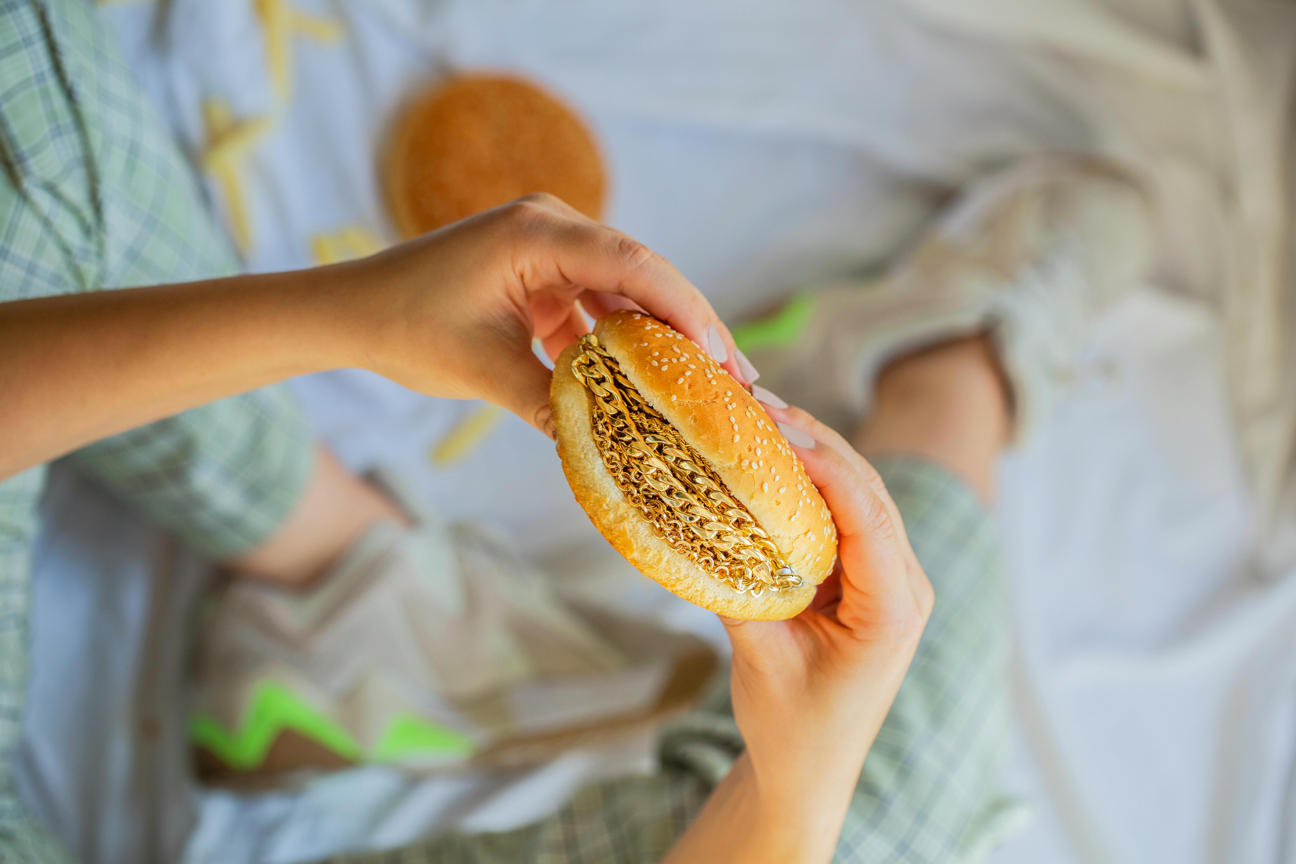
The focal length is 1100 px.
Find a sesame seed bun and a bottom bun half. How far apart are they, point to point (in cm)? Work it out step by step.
Sesame seed bun: pixel (716, 443), depth ≈ 28.7 cm
Bottom bun half: pixel (635, 523), depth ≈ 30.6 cm
Offset across the image ≈ 3.1 cm
Depth offset = 30.6 - 28.7 = 1.9 cm
Straight-line distance = √(offset across the image² + depth offset²) = √(3.1² + 1.9²) = 3.6 cm
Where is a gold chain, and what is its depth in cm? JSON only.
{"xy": [675, 482], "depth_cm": 30.3}
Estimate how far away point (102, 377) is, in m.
0.336
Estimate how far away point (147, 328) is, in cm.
33.6
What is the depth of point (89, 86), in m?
0.419
